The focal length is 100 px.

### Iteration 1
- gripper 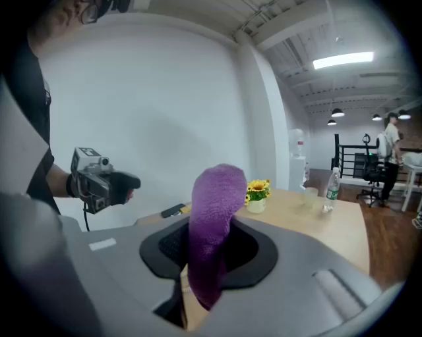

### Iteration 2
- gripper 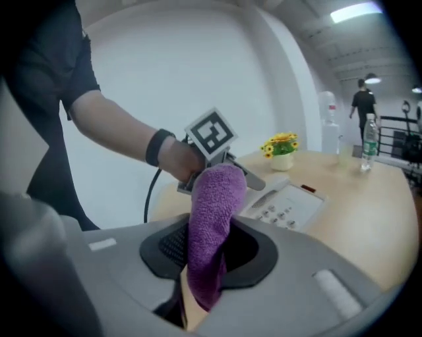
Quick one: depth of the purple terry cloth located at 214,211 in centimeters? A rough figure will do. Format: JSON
{"value_cm": 8}

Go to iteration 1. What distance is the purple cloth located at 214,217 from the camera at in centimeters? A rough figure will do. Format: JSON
{"value_cm": 7}

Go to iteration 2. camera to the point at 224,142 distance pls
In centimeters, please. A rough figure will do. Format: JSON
{"value_cm": 15}

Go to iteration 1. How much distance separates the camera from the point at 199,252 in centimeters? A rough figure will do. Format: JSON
{"value_cm": 7}

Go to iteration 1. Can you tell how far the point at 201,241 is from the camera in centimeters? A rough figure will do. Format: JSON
{"value_cm": 7}

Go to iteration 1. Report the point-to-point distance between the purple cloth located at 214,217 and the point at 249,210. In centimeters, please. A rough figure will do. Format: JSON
{"value_cm": 54}

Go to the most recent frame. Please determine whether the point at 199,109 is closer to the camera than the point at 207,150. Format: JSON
{"value": false}

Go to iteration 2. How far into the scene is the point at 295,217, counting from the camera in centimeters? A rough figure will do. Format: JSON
{"value_cm": 15}

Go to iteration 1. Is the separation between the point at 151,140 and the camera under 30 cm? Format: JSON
{"value": false}

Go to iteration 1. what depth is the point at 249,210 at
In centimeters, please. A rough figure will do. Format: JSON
{"value_cm": 52}

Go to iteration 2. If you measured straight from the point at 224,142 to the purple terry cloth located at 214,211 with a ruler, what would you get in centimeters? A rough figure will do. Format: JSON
{"value_cm": 11}

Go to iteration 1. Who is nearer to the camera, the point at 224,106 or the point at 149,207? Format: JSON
{"value": "point at 149,207"}

